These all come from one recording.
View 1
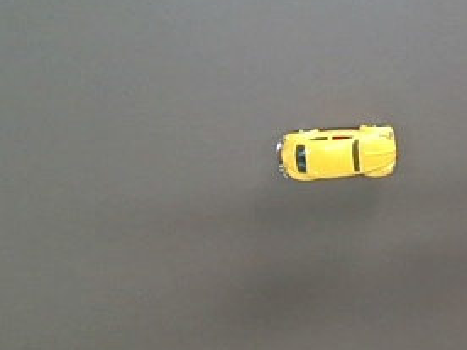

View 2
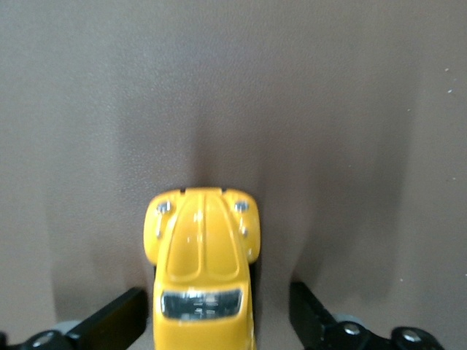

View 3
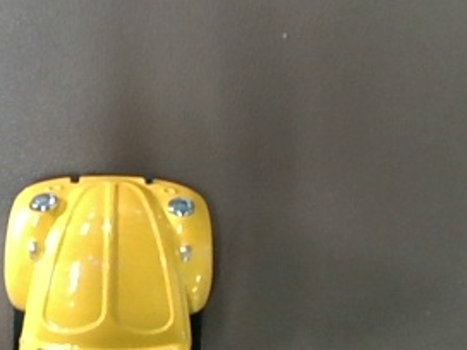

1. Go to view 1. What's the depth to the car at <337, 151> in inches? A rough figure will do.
23
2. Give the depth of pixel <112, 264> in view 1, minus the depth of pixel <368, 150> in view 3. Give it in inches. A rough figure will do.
20
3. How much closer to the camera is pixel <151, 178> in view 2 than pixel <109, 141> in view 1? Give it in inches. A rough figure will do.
21
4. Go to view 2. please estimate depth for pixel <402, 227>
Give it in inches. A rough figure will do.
5
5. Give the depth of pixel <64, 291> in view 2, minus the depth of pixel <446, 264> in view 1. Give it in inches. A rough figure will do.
-19
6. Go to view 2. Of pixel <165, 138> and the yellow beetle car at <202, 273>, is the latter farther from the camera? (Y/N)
N.
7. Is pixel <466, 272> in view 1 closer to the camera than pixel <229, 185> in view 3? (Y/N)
N.
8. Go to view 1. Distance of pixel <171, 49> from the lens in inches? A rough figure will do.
24
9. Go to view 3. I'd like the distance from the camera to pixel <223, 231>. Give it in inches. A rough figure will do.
7
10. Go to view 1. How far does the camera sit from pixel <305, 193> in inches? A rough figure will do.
25
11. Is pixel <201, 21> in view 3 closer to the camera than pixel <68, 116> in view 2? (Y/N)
N.
